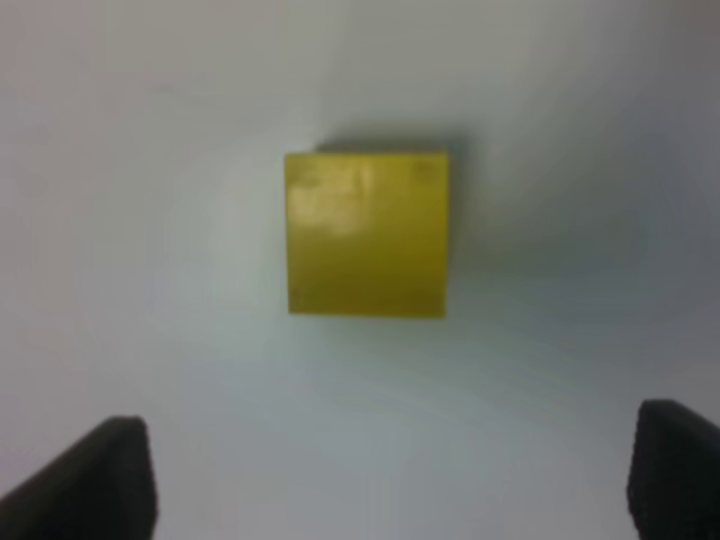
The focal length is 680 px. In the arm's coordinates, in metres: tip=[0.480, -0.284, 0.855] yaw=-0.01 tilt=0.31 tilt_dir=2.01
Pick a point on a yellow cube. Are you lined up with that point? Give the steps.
Yellow cube: pixel (368, 235)
Going straight down, the gripper lands at: (400, 333)
Gap right in the picture ≈ -0.006 m
Gap up in the picture ≈ 0.032 m
Picture right, in the arm's axes = (cos(yaw), sin(yaw)) = (cos(-0.01), sin(-0.01)) = (1.000, -0.010)
Picture up, in the arm's axes = (-sin(yaw), cos(yaw)) = (0.010, 1.000)
Move = gap right × picture right + gap up × picture up = -0.006 × (1.000, -0.010) + 0.032 × (0.010, 1.000) = (-0.006, 0.032) m
Goal = tip + move = (0.480, -0.284) + (-0.006, 0.032) = (0.474, -0.252) m
Length of the move = √((-0.006)² + 0.032²) = 0.033 m
Lined up (within 0.02 m)? 0.033 ≥ 0.02, so no
